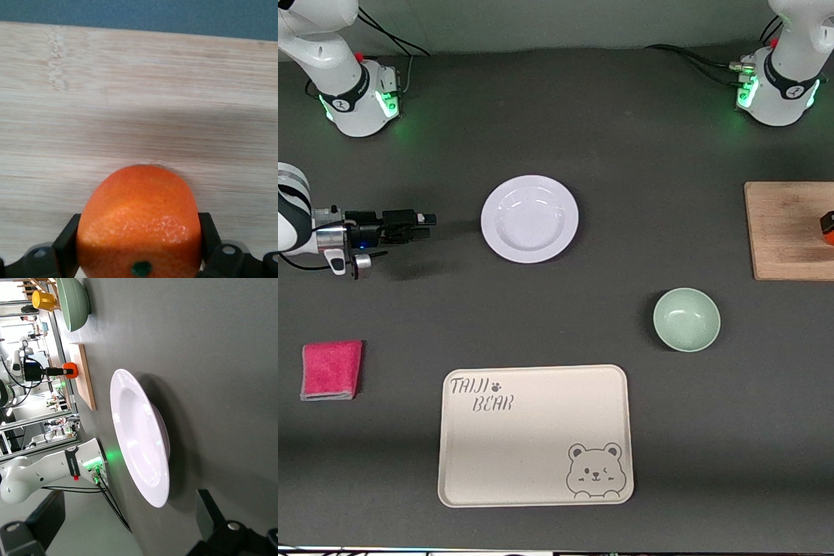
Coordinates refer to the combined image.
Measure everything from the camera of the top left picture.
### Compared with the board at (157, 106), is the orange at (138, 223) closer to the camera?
Yes.

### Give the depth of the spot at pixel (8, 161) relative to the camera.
17.2 cm.

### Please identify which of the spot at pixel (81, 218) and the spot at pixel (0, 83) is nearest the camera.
The spot at pixel (81, 218).

